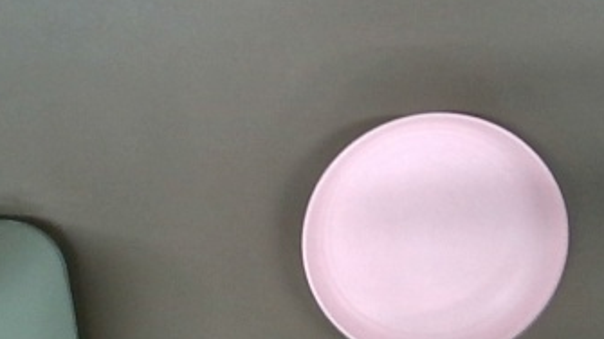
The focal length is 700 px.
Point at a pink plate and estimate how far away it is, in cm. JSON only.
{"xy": [435, 238], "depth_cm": 54.2}
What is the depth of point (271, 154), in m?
0.53
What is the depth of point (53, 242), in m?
0.54
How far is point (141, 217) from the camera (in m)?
0.54
